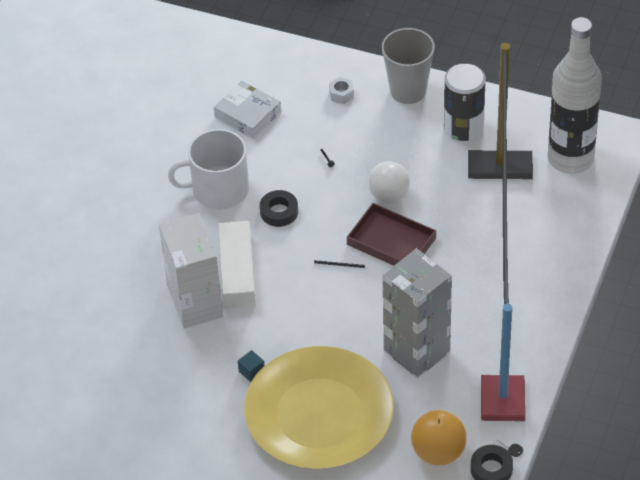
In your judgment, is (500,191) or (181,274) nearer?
(181,274)

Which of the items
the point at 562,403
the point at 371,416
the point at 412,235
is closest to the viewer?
the point at 371,416

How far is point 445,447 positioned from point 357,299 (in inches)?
13.67

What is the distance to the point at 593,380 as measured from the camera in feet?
14.29

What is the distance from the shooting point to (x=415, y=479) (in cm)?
323.6

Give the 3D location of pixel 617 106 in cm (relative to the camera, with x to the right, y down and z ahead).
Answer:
(64.2, -28.8, 481.4)

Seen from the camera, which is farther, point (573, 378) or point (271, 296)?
point (573, 378)

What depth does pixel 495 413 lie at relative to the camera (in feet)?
10.78

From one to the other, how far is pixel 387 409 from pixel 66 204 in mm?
666

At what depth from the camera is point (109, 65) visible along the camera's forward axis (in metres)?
3.79

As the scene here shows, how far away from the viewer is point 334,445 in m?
3.27

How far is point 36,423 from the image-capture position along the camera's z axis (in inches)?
130.75

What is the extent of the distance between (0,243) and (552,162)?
2.938ft

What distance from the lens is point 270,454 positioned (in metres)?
3.25

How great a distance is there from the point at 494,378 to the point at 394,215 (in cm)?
35.3

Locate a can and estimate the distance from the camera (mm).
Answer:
(464, 102), 3574 mm

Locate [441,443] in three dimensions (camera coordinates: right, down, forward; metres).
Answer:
(0.174, 0.292, 3.196)

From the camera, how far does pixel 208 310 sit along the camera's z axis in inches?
134.27
